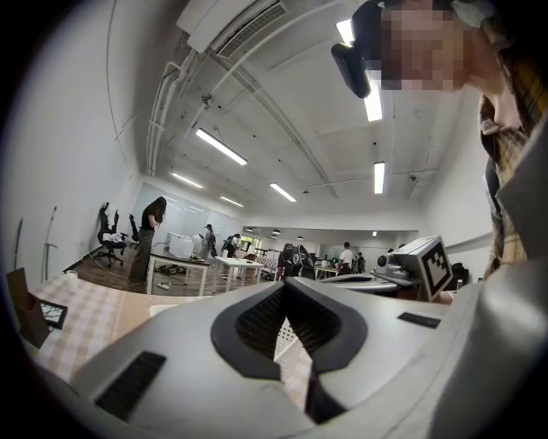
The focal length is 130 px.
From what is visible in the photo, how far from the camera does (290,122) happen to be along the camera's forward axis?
2158 mm

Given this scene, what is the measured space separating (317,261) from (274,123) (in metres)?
4.89

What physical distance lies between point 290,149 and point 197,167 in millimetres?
4125

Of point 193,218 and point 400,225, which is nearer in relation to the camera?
point 400,225

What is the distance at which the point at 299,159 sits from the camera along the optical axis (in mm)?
3318

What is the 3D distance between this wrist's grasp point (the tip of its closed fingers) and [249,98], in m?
2.90

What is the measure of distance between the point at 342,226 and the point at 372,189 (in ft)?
5.36

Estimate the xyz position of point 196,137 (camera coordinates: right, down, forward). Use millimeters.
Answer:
(-2510, -2265, 3007)

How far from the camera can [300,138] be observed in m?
2.37

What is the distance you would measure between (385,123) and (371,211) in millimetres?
2940

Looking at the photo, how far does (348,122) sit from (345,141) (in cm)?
46.1

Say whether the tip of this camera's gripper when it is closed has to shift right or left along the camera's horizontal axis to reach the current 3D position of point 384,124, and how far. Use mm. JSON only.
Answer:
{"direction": "right", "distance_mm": 1745}

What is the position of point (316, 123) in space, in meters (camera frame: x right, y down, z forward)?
(0.630, -1.719, 2.060)

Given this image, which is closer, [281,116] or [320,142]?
[281,116]

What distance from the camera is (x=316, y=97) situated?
1570mm

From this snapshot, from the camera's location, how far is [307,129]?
2.24 metres

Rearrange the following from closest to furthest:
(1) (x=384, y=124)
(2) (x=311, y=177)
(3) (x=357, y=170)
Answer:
(1) (x=384, y=124)
(3) (x=357, y=170)
(2) (x=311, y=177)

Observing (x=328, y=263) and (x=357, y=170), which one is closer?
(x=357, y=170)

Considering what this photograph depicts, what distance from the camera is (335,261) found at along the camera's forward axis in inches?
186.62

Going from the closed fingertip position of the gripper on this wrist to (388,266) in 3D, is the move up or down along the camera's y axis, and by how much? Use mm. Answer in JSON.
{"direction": "down", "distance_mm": 23}

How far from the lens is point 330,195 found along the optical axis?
15.510 feet

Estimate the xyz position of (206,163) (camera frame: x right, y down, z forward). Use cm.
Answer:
(-287.6, -197.0, 428.3)

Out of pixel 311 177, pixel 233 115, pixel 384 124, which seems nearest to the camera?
pixel 384 124

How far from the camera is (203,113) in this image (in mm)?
2211

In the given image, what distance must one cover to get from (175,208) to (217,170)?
2.52 m

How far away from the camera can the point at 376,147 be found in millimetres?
2114

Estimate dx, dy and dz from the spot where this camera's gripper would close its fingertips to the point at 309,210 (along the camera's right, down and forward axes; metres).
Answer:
(1.091, -0.241, 5.037)
